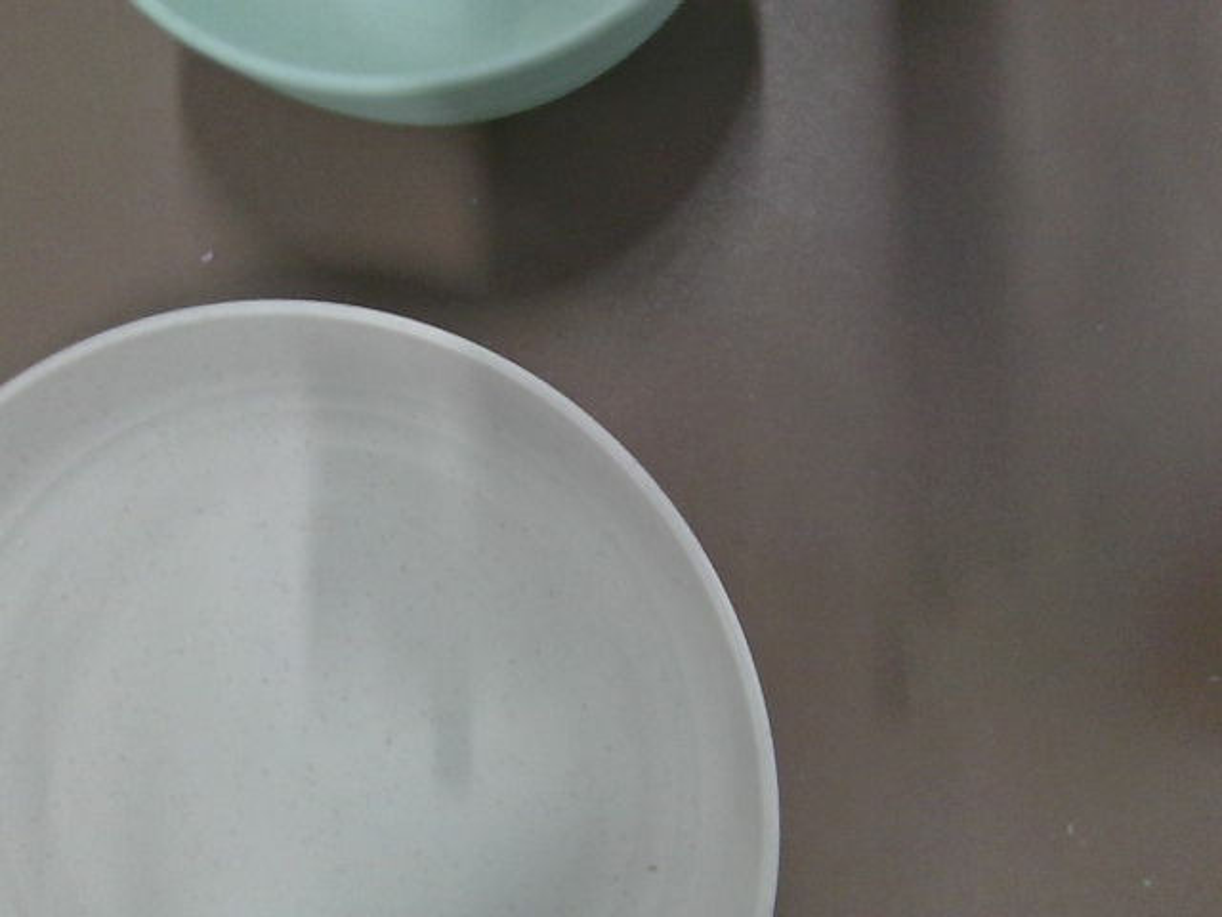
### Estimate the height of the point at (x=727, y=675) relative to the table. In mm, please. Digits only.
19

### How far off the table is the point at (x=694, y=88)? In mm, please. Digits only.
0

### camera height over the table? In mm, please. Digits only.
195

